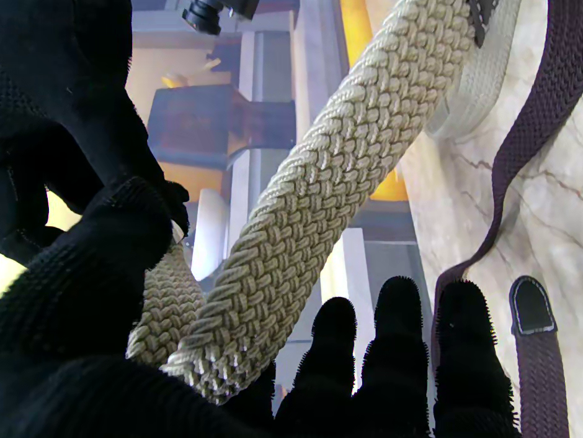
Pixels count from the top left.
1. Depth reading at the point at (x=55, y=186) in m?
0.183
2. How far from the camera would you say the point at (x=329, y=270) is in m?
0.476
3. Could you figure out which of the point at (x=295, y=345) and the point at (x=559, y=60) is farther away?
point at (x=295, y=345)
